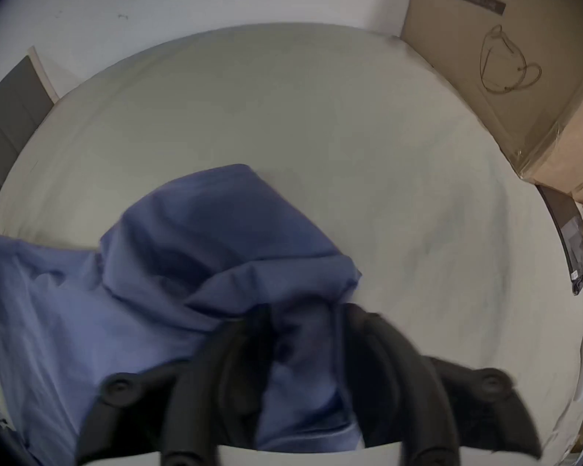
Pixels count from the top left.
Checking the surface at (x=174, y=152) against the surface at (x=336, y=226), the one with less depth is the surface at (x=336, y=226).
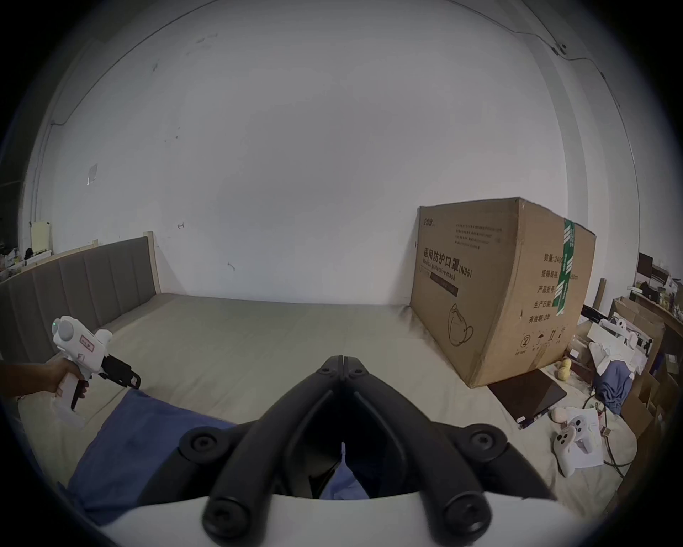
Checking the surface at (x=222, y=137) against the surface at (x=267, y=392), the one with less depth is the surface at (x=267, y=392).
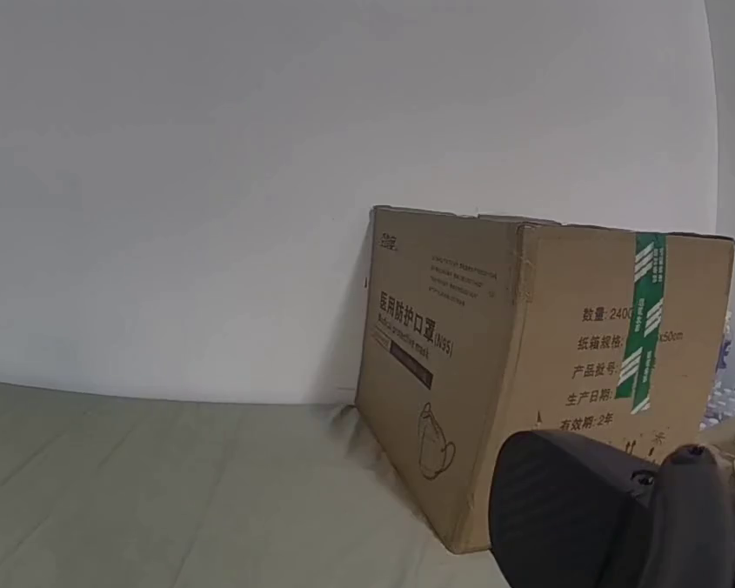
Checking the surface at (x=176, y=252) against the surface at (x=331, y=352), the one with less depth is the surface at (x=176, y=252).
